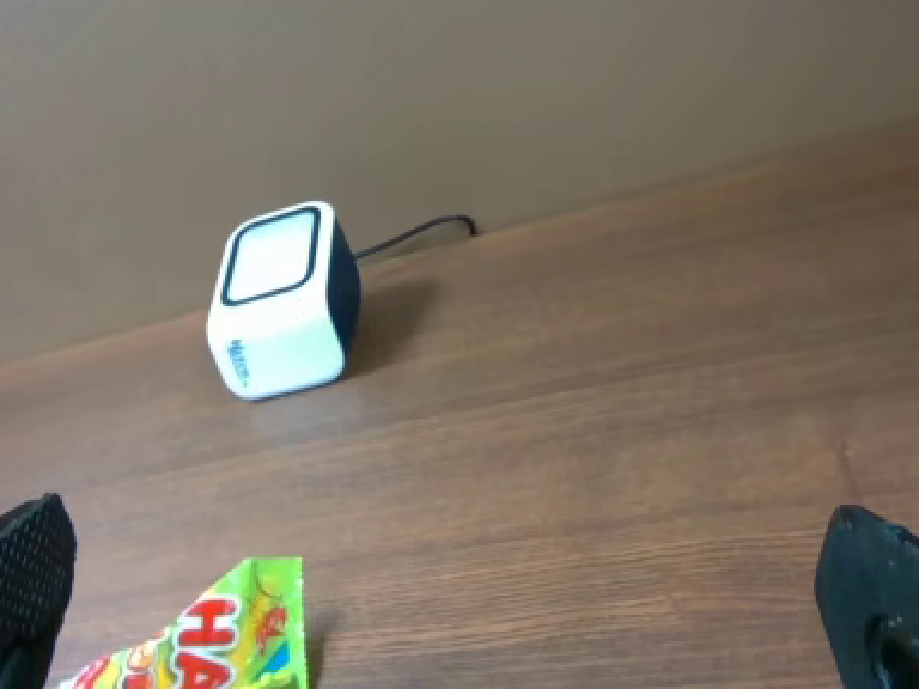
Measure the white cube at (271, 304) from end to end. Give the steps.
Real size: about 11.2 cm
Edges: (208, 322), (361, 280)
Apparent size = sqrt((361 - 208)^2 + (322 - 280)^2) = 159 px
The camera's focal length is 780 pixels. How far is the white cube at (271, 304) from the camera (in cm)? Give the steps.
Distance = focal length * real size / apparent size = 780 * 11.2 / 159 = 54.9 cm
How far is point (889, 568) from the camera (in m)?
0.080
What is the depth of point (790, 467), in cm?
32.4
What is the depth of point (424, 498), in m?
0.386
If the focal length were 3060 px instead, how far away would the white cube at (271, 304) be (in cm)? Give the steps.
Distance = focal length * real size / apparent size = 3060 * 11.2 / 159 = 215.5 cm
